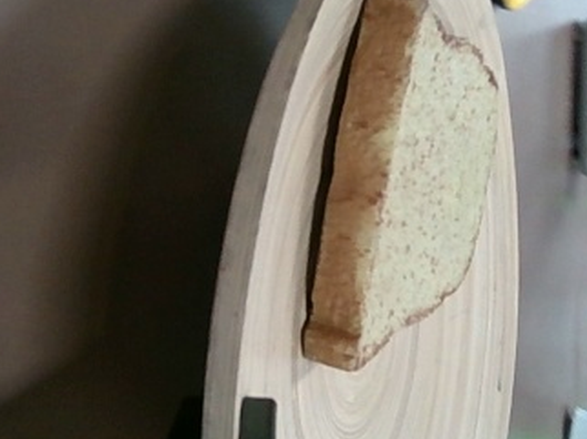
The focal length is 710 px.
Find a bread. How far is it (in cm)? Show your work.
Position in the image: (414, 141)
Endpoints: (369, 359), (435, 17)
Size in pixels = sqrt((435 - 369)^2 + (359 - 17)^2) = 348 px
Physical size: about 11.0 cm
Depth = focal length * physical size / size in pixels = 710 * 11.0 / 348 = 22.4 cm
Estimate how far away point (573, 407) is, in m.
1.24
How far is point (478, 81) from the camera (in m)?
0.28
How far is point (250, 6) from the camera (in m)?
0.26
